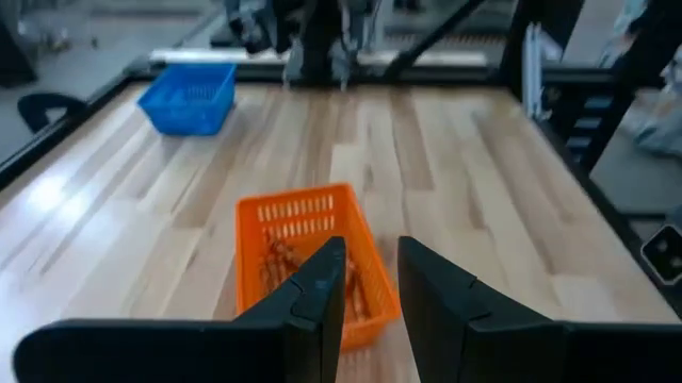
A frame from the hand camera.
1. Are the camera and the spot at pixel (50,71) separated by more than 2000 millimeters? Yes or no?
yes
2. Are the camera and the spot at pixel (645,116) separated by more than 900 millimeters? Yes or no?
yes
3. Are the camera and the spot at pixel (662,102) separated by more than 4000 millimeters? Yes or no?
no
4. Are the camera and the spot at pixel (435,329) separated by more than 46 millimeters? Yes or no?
yes
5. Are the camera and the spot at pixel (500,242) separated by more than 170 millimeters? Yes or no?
yes
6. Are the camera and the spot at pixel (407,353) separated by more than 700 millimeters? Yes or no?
no
